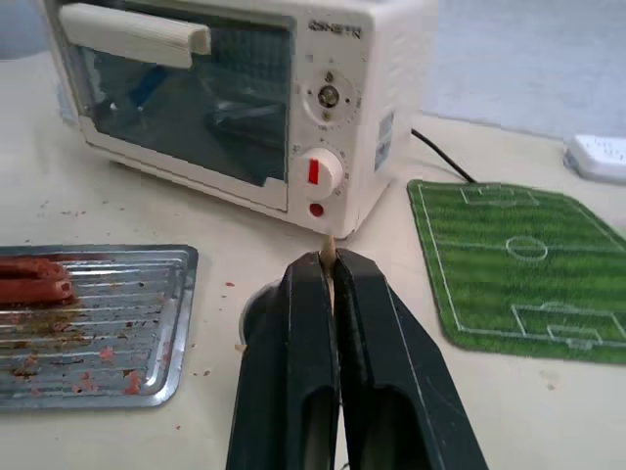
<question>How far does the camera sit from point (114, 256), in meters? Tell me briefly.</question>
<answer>The distance from the camera to point (114, 256) is 0.324 meters.</answer>
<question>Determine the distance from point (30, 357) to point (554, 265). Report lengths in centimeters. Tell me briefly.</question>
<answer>A string stretched from point (30, 357) to point (554, 265) would measure 41.8 centimeters.</answer>
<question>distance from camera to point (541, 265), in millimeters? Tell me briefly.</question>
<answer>In camera coordinates, point (541, 265) has a depth of 345 millimeters.</answer>
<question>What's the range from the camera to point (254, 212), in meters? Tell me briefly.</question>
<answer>The depth of point (254, 212) is 0.395 meters.</answer>
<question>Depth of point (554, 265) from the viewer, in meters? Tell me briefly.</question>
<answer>In this image, the depth of point (554, 265) is roughly 0.345 meters.</answer>
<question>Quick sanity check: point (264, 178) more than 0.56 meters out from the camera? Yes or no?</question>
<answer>No.</answer>
